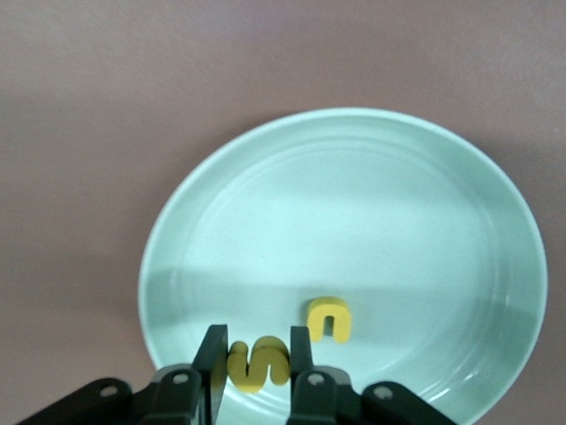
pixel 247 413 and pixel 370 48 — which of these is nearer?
pixel 370 48

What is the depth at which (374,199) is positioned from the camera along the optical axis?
198 mm

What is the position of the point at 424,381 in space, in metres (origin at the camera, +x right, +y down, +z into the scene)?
(0.081, 0.097, 0.226)

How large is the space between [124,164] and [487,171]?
173 mm

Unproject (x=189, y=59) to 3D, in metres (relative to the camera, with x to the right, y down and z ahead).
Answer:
(-0.044, -0.072, 0.184)

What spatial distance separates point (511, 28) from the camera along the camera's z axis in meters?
0.177

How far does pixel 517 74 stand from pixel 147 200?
0.192 metres

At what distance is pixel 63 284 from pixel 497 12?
260 millimetres

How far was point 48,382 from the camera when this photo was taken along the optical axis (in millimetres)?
242

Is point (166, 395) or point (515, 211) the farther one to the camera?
point (515, 211)

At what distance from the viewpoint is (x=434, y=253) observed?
0.205 m

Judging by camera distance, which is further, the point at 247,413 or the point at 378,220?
the point at 247,413

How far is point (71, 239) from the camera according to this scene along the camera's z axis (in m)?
0.213

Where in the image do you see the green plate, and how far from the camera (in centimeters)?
(437, 214), 19.8 centimeters

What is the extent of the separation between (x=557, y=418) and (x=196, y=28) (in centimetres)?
30.4

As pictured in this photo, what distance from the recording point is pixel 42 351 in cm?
23.6

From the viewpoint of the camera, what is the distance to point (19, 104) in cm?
19.2

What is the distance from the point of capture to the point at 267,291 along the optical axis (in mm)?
215
